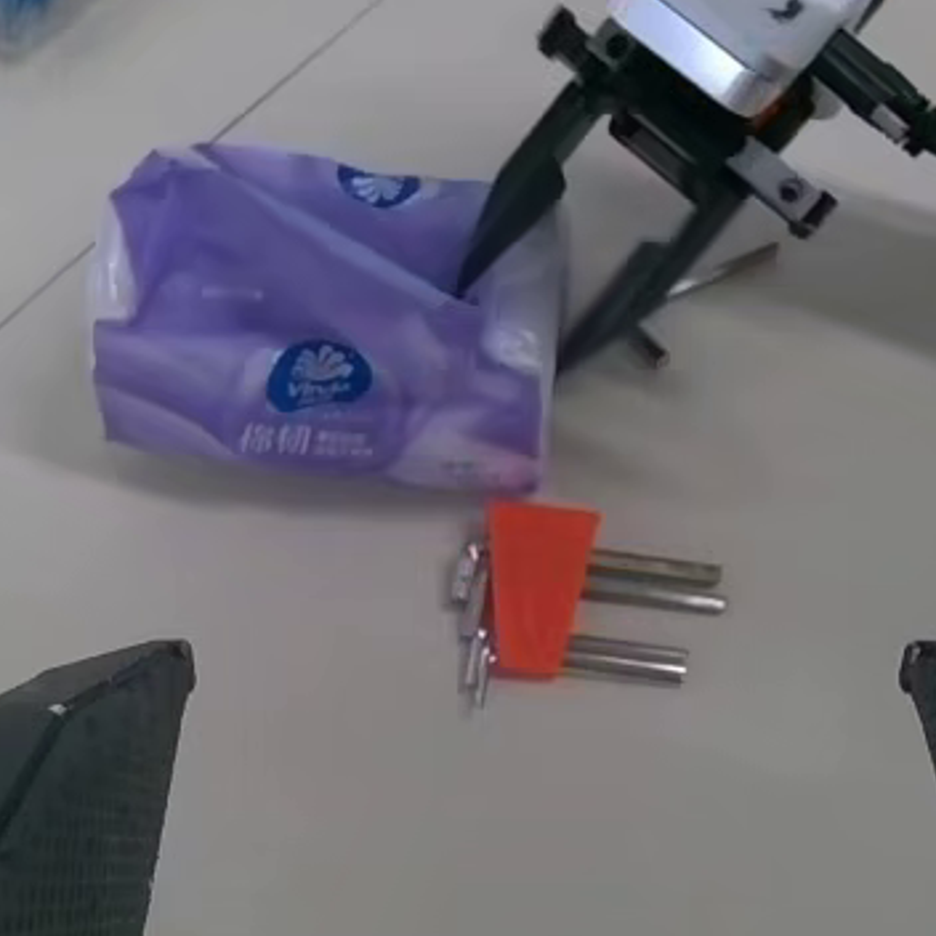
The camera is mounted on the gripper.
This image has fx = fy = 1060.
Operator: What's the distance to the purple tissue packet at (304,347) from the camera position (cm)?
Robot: 26.6 centimeters
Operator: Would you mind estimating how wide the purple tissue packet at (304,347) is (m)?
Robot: 0.120 meters
